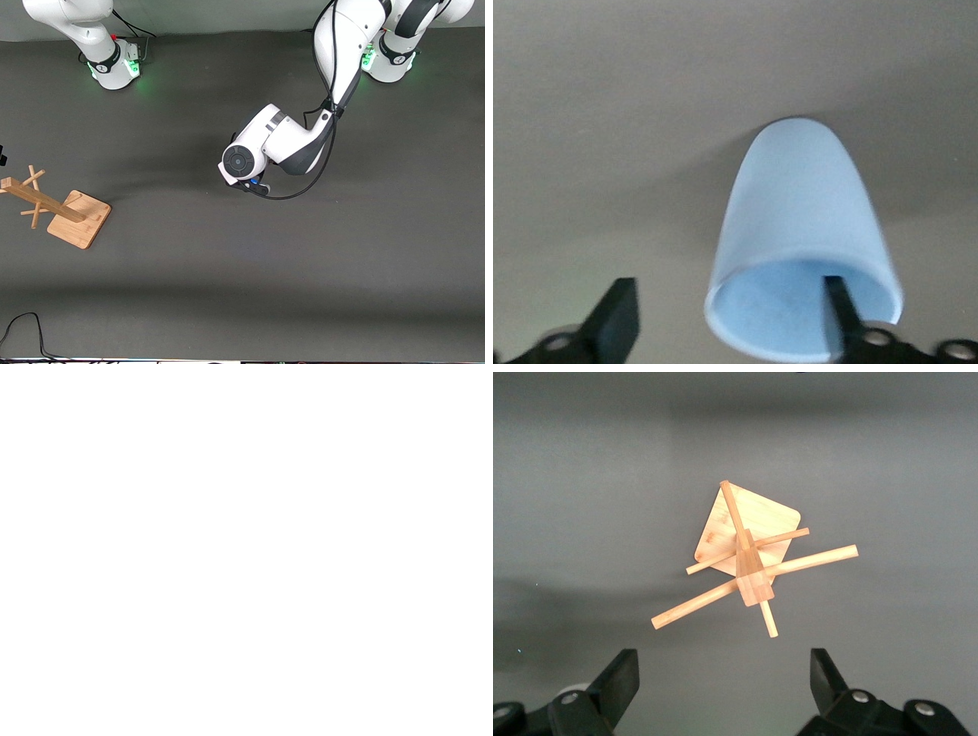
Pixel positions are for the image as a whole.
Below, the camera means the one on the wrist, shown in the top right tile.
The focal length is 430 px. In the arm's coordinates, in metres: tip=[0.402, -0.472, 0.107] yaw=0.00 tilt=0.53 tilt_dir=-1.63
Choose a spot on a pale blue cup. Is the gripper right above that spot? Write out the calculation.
Pale blue cup: pixel (799, 224)
Where the gripper would land: (742, 183)
Offset right in the picture ≈ 0.027 m
Offset up in the picture ≈ 0.022 m (as if seen from straight overhead; perspective puts the point's pixel below the landing spot)
Picture right, in the arm's axes = (cos(yaw), sin(yaw)) = (cos(0.00), sin(0.00)) = (1.000, 0.000)
Picture up, in the arm's axes = (-sin(yaw), cos(yaw)) = (0.000, 1.000)
Move = offset right × picture right + offset up × picture up = 0.027 × (1.000, 0.000) + 0.022 × (0.000, 1.000) = (0.027, 0.022) m
Goal = tip + move = (0.402, -0.472) + (0.027, 0.022) = (0.429, -0.450) m
Length of the move = √(0.027² + 0.022²) = 0.035 m
Lined up (within 0.02 m)? 0.035 ≥ 0.02, so no
